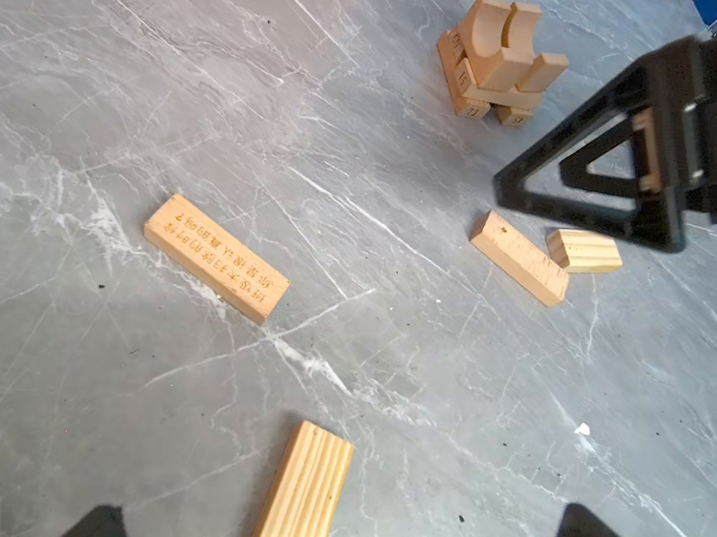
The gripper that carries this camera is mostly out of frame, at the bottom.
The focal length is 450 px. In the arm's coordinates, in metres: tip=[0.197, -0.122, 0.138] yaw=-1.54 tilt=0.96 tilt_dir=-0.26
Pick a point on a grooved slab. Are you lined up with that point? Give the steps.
Grooved slab: pixel (293, 530)
Where the gripper would land, going straight down: (227, 514)
Error right in the image ≈ 0.027 m
Error up in the image ≈ -0.007 m
Image right, in the arm's axes = (cos(yaw), sin(yaw)) = (cos(-1.54), sin(-1.54)) = (0.031, -1.000)
Image up, in the arm's axes = (-sin(yaw), cos(yaw)) = (1.000, 0.031)
Move = error right × image right + error up × image up = 0.027 × (0.031, -1.000) + (-0.007) × (1.000, 0.031) = (-0.006, -0.027) m
New position = tip + move = (0.197, -0.122) + (-0.006, -0.027) = (0.191, -0.149) m
Distance to move = √((-0.006)² + (-0.027)²) = 0.028 m
Lined up (within 0.02 m)? 0.028 ≥ 0.02, so no
